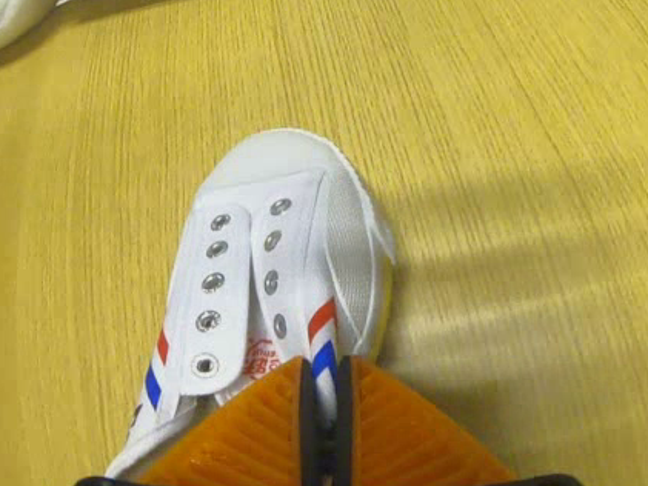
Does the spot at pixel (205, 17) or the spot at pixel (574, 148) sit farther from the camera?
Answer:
spot at pixel (205, 17)
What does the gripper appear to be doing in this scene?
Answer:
It seems to be grasping or handling a white shoe that has no laces in it.
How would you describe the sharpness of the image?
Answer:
Slightly soft and low-resolution
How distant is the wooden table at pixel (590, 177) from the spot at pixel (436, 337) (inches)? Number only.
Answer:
4.6
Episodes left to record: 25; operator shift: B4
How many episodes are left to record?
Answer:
There are 25 episodes left to record.
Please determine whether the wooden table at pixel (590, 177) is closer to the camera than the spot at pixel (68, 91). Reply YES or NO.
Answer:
YES
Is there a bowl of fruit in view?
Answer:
No, there isn't.
